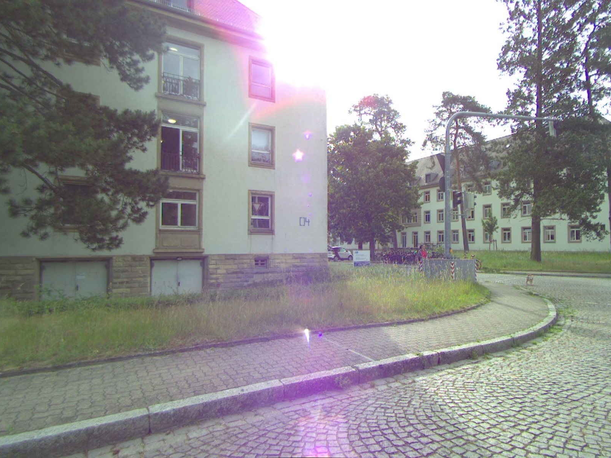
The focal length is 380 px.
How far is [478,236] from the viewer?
2276 inches

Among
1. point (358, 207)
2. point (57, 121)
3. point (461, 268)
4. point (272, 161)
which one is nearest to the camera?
point (57, 121)

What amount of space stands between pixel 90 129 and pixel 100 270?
8243 mm

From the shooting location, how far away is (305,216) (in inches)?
844

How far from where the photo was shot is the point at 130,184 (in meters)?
11.3

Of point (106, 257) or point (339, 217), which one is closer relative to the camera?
point (106, 257)

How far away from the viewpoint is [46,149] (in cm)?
799

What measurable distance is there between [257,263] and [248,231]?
5.82 ft

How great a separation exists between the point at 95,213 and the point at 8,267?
26.2 feet

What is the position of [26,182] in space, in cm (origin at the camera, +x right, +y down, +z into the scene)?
(-1112, -177, 1515)

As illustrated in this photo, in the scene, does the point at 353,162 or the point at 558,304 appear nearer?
the point at 558,304

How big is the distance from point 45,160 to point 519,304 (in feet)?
38.1

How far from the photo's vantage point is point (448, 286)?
10.0m

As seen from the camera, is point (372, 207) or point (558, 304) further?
point (372, 207)

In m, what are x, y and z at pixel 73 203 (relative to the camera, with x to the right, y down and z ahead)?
(-5.85, -0.61, 9.55)

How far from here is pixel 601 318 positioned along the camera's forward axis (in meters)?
8.08

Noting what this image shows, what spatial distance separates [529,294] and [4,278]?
18809 millimetres

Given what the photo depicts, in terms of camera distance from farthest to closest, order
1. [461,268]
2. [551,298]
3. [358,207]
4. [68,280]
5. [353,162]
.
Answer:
[353,162], [358,207], [68,280], [461,268], [551,298]

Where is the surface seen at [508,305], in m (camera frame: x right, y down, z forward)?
(5.00, 1.82, 9.20)

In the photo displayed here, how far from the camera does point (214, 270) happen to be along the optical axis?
18740 mm

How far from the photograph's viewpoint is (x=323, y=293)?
8.73 m

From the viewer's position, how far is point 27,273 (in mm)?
15057

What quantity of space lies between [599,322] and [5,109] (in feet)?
41.7
